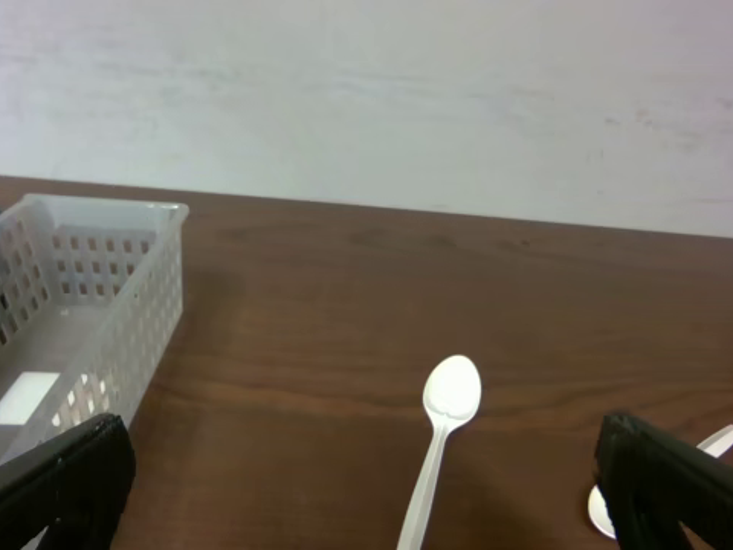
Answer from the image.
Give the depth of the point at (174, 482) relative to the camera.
Approximately 273 mm.
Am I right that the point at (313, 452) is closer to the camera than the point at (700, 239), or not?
yes
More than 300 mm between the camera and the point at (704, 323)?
yes
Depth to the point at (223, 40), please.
It's roughly 522 mm from the lens.
